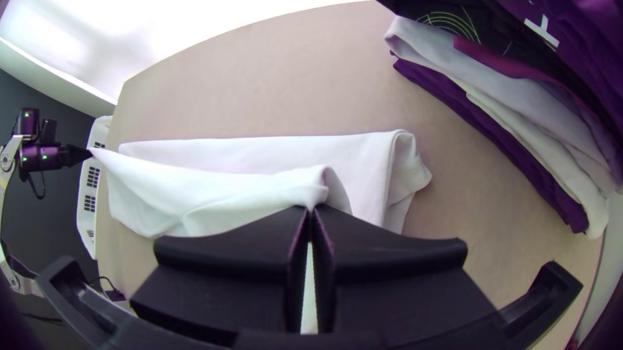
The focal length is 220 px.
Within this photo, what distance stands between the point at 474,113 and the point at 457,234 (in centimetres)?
12.0

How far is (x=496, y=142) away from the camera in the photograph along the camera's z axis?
0.173m

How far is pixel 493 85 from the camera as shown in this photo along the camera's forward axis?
12.8cm

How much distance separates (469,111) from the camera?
0.595 ft

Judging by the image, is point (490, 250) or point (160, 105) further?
point (160, 105)

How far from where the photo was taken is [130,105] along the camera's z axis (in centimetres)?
47.5

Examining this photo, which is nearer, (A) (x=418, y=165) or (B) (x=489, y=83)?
(B) (x=489, y=83)

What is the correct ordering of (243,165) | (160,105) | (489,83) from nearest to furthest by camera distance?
1. (489,83)
2. (243,165)
3. (160,105)

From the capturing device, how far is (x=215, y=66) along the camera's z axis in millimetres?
354

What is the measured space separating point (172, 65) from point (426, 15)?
0.516 m

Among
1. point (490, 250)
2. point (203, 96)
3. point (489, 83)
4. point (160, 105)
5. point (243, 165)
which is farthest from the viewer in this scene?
point (160, 105)

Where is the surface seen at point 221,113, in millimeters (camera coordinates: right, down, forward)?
(-137, -53, 315)

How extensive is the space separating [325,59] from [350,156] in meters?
0.141

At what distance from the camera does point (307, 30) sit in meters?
0.301

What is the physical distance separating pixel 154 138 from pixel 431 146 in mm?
477

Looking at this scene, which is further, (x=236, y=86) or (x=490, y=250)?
(x=236, y=86)

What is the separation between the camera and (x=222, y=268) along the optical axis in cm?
3.7

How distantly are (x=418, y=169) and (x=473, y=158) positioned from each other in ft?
0.226

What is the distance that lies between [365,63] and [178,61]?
41.9cm

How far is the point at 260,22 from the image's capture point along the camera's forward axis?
0.346 meters

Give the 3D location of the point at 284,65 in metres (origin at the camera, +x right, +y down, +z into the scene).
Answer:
(-0.039, -0.116, 0.297)

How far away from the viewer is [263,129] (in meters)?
0.280

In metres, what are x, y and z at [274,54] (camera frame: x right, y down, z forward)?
(-0.056, -0.142, 0.310)
